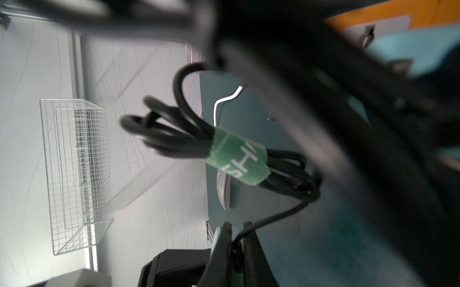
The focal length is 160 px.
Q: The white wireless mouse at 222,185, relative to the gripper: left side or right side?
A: Left
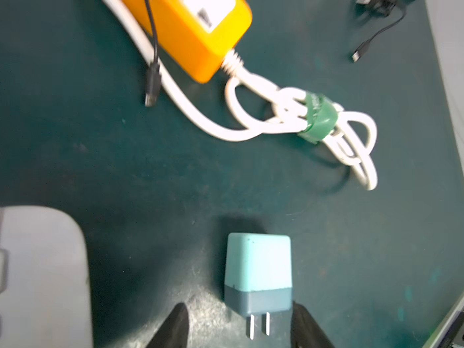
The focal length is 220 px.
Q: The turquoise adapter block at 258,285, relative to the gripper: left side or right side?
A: Right
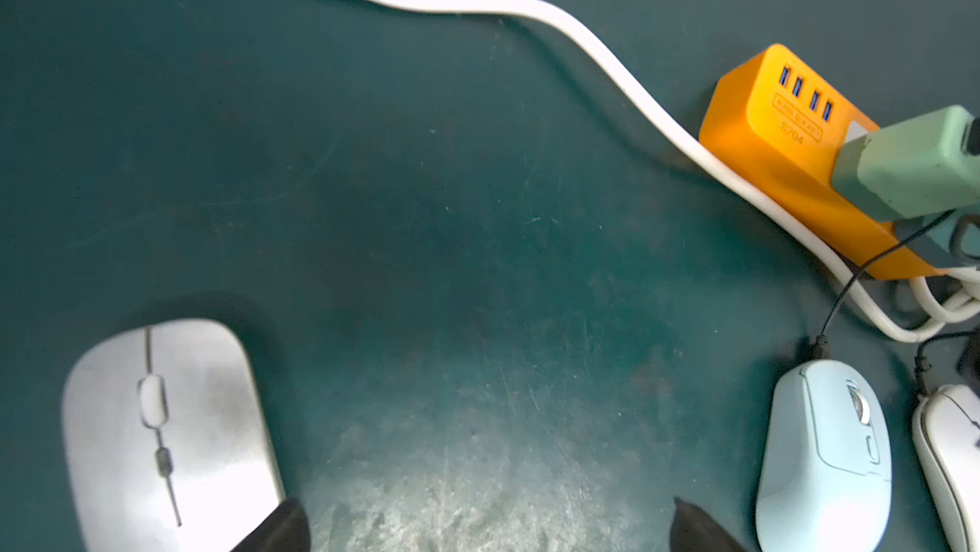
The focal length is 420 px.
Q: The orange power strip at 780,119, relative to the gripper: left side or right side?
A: Right
